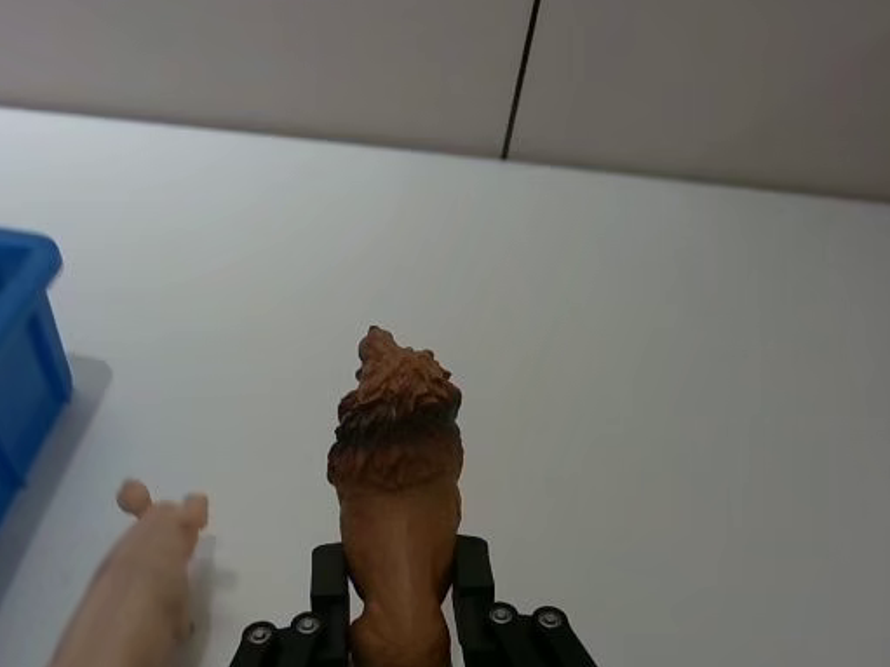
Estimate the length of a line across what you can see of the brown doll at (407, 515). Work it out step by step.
Physical size: about 2.8 cm
Endpoints: (340, 513), (460, 517)
Size in the image = sqrt((460 - 340)^2 + (517 - 513)^2) = 120 px
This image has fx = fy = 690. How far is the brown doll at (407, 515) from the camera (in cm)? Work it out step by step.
Depth = focal length * physical size / size in the image = 690 * 2.8 / 120 = 16.1 cm
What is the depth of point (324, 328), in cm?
35.5
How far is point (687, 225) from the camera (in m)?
0.452
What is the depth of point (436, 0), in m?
0.430
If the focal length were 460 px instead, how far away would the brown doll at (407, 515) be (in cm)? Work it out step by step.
Depth = focal length * physical size / size in the image = 460 * 2.8 / 120 = 10.7 cm
